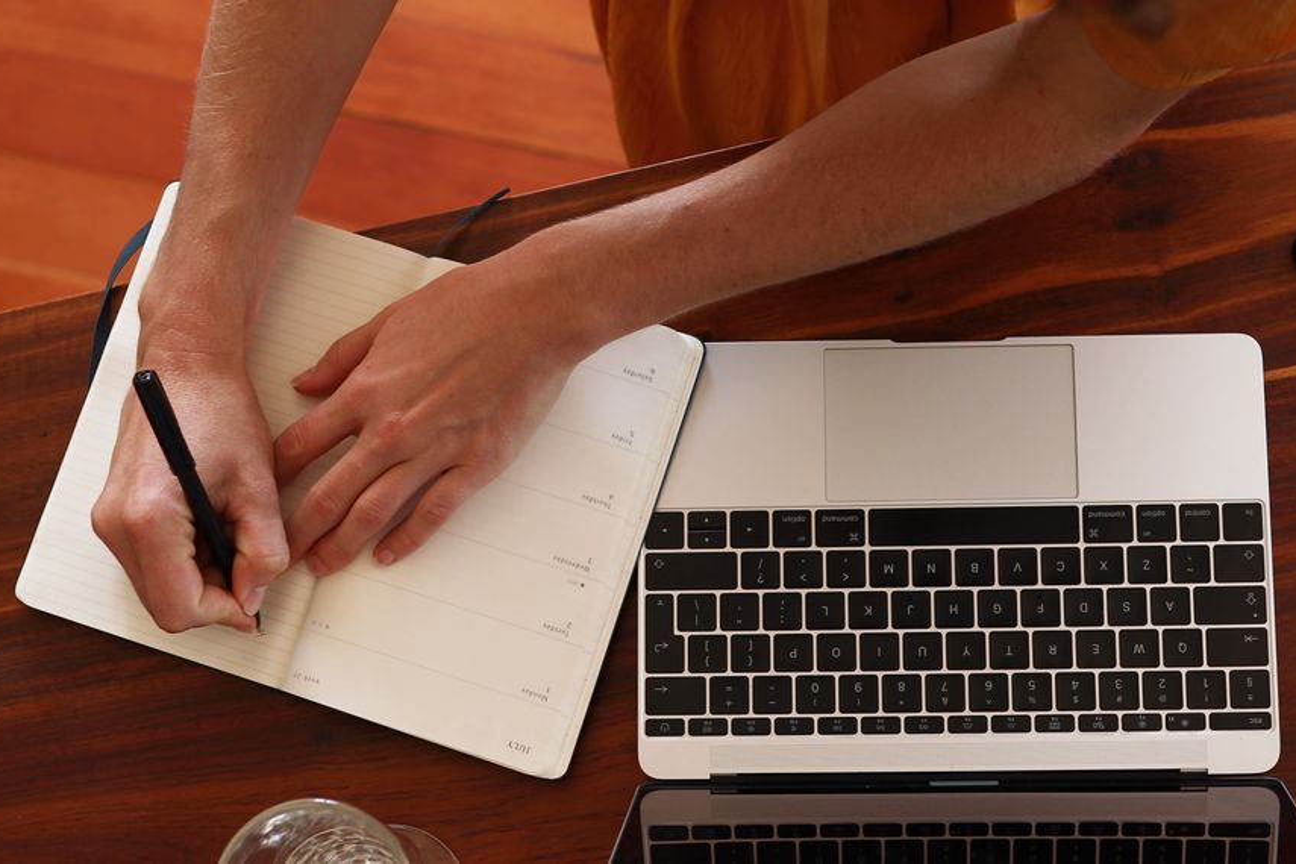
Q1. Depth to the spacebar key at (972, 526), please. (Unit: millimetres) Roughly is fine.
A1. About 846 mm

Q2. Is the black pen out past 2000 mm from the camera? Answer yes or no.
A2. No

Q3. How far away does the open notebook sit from the point where this was shot (millimetres)? Roughly is fine.
A3. About 845 mm

